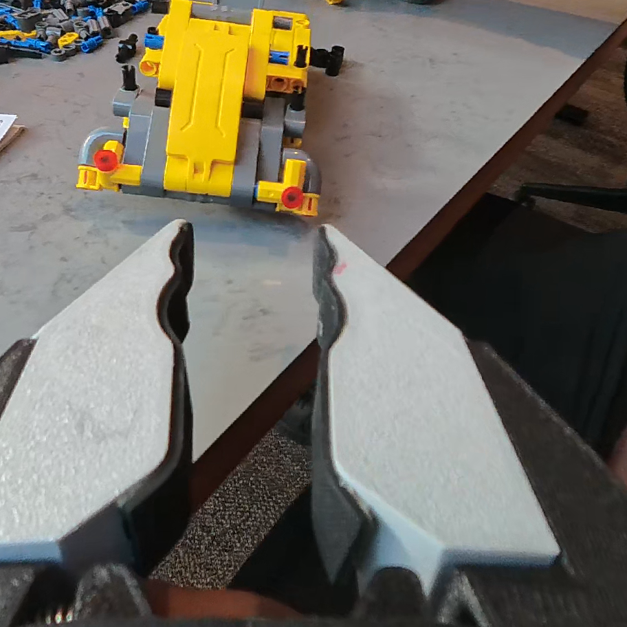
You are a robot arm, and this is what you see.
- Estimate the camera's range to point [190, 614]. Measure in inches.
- Approx. 4.4 in
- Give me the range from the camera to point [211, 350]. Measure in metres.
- Approx. 0.170 m
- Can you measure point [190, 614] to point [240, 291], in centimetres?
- Approx. 10.2 cm
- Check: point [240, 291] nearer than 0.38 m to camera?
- Yes
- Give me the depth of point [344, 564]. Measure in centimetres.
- Approx. 7.9 cm
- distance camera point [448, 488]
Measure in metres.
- Approx. 0.074 m
